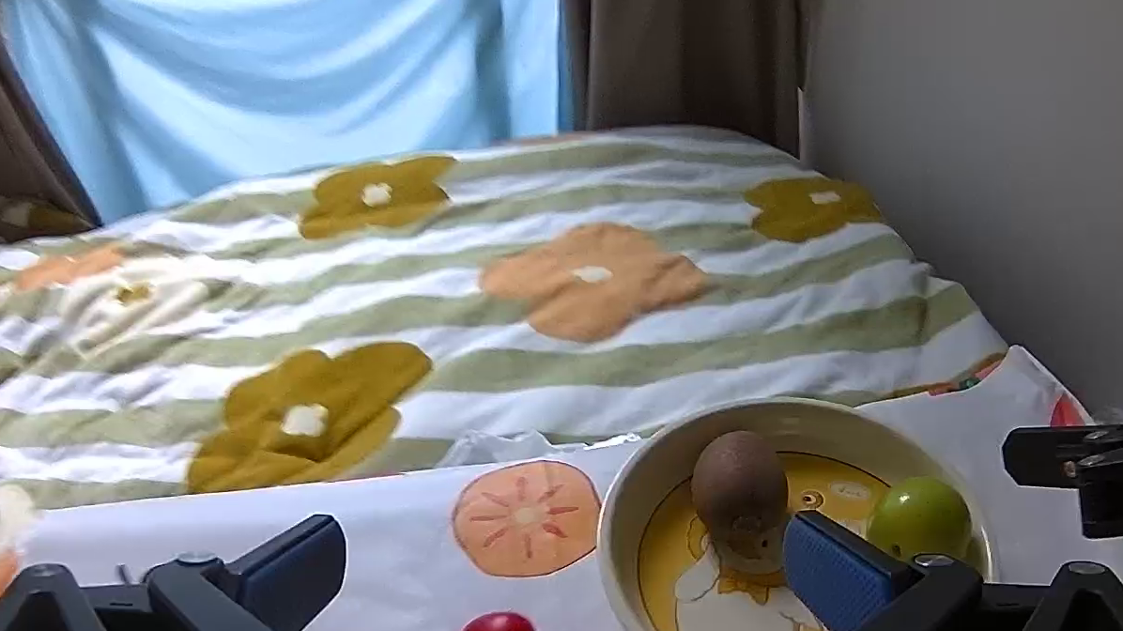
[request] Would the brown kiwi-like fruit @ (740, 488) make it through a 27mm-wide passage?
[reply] No.
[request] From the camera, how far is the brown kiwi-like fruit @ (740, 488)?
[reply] Approximately 337mm.
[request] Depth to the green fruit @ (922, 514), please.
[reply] Approximately 302mm.
